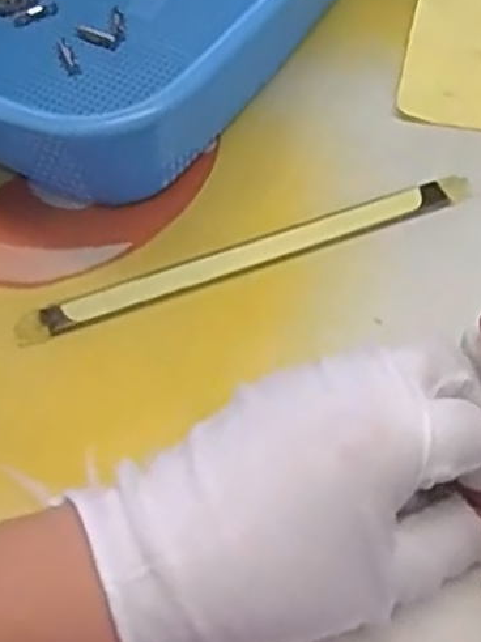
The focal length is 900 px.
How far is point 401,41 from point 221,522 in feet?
0.885

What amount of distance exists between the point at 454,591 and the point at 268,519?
7.9 centimetres

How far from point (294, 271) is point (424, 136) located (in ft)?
0.305

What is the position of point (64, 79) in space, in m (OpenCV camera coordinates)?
(-0.086, -0.119, 0.431)

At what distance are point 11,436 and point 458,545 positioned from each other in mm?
168

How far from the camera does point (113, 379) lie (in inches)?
14.21

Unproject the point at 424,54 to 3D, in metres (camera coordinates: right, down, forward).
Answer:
(0.090, -0.131, 0.425)

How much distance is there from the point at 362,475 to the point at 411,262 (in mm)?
131

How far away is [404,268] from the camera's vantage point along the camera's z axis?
368mm

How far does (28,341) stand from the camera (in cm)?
36.5

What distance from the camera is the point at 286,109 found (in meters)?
0.412

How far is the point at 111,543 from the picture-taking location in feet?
0.869

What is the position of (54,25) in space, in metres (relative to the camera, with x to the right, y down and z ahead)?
(-0.097, -0.153, 0.452)

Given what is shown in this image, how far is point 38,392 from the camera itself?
0.360m

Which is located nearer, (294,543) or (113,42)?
(294,543)

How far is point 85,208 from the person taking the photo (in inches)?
15.77

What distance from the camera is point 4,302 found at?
37.3 cm

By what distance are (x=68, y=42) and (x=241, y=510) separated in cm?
27.7

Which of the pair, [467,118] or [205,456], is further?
[467,118]

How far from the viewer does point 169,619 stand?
25.8cm
